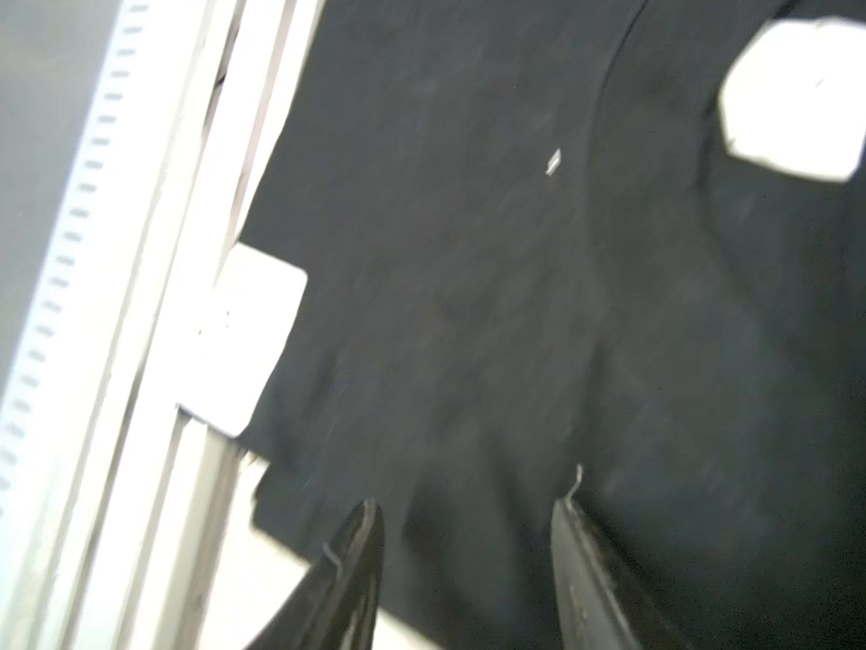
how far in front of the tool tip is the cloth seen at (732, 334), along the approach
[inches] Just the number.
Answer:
0.5
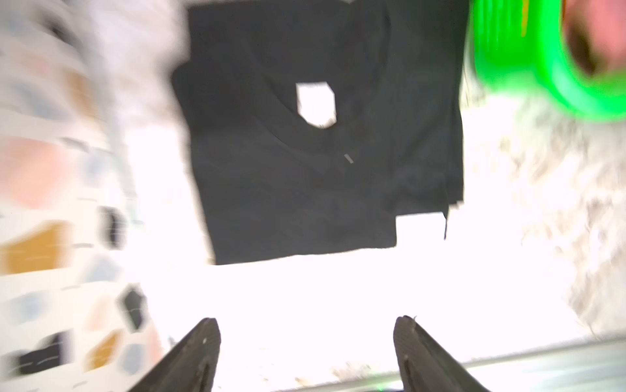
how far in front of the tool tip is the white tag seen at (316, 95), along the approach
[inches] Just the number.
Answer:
7.0
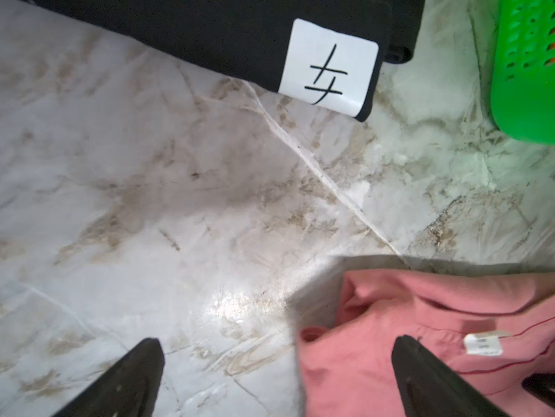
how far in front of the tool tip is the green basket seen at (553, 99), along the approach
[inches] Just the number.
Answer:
3.4
